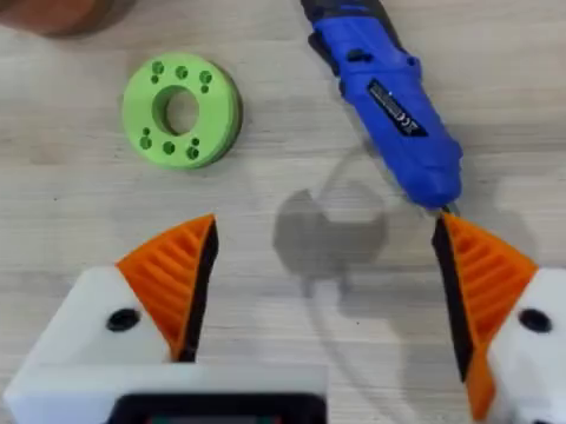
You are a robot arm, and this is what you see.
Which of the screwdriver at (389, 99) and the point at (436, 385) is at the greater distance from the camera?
the point at (436, 385)
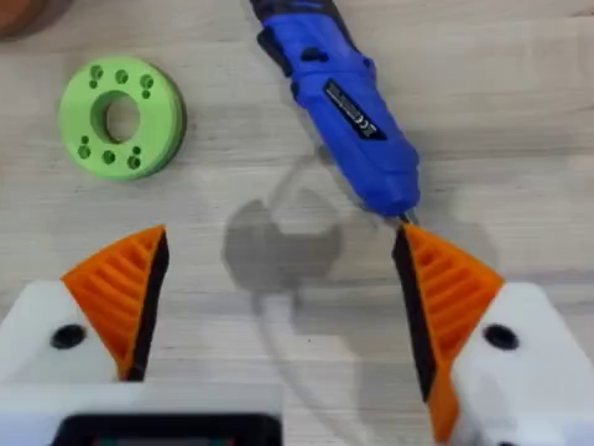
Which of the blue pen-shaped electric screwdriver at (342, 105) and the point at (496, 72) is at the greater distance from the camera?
the point at (496, 72)
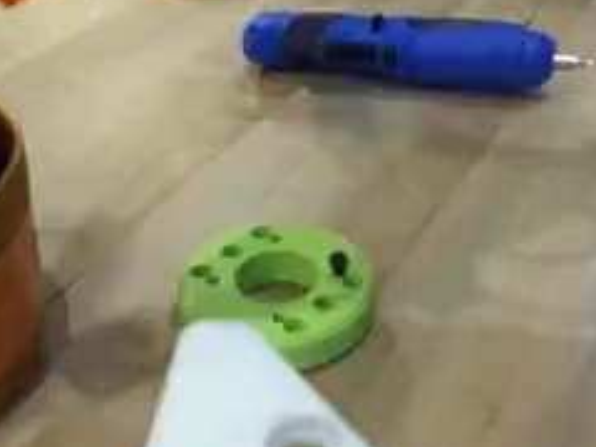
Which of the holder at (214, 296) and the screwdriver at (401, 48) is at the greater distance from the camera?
the screwdriver
